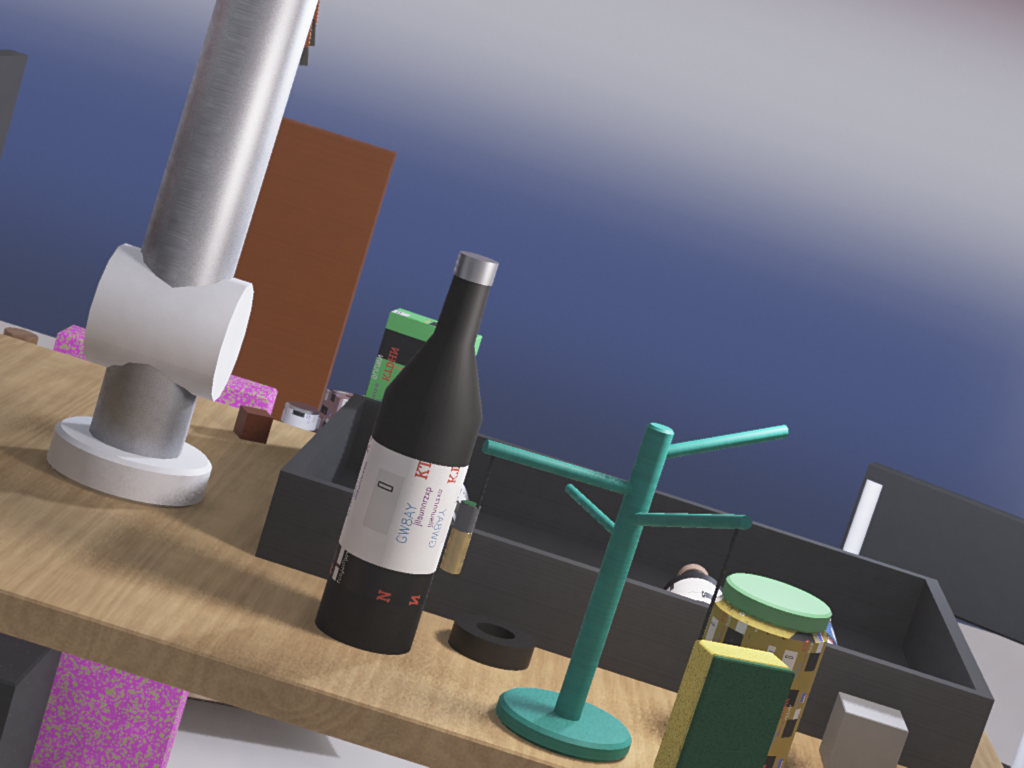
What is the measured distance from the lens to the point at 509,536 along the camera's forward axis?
206.9cm

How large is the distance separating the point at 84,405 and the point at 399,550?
1.933 ft

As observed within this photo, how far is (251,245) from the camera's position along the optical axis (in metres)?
5.200

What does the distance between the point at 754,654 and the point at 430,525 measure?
0.966 ft

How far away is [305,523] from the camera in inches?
68.79

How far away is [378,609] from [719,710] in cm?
31.7

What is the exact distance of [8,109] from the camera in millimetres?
2215

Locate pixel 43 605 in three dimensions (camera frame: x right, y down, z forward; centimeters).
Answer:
(-32.3, 15.3, 149.0)

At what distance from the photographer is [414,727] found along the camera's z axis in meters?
1.490

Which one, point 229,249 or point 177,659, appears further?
point 229,249

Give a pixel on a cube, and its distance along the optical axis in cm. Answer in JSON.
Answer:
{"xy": [253, 424], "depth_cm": 213.3}

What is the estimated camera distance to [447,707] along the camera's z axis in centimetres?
153.7

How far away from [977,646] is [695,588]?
479.4 centimetres

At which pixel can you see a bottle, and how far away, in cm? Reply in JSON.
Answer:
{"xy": [410, 479], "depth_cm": 158.1}

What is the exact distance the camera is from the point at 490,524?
2.092m

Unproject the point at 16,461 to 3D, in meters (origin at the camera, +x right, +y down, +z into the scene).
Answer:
(-0.415, 0.065, 1.811)

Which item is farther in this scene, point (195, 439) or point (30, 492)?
point (195, 439)

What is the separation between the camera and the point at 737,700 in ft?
4.561

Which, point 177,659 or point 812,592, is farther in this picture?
point 812,592
